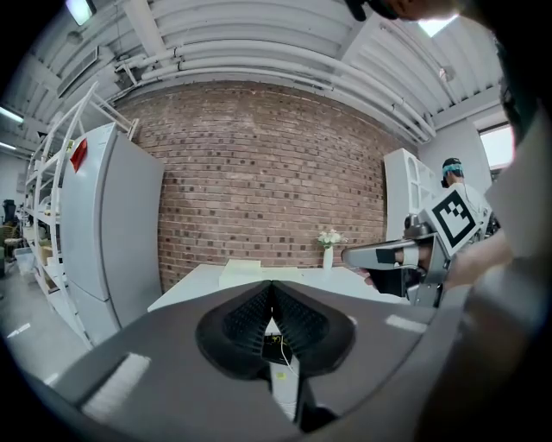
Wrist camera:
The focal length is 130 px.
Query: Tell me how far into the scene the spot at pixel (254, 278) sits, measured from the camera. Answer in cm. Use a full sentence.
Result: The spot at pixel (254, 278) lies at roughly 68.3 cm from the camera.
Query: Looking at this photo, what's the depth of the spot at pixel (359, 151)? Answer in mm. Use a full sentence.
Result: Along the camera's viewing axis, the spot at pixel (359, 151) is 1168 mm out.
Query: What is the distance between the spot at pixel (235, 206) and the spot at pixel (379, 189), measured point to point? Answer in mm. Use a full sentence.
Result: The estimated distance from the spot at pixel (379, 189) to the spot at pixel (235, 206) is 1530 mm.
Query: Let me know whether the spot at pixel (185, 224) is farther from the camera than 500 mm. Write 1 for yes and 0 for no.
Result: 1
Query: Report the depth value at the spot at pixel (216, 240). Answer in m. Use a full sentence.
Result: Along the camera's viewing axis, the spot at pixel (216, 240) is 0.945 m out.
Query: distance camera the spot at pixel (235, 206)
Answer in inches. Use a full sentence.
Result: The camera sees the spot at pixel (235, 206) at a depth of 38.1 in.
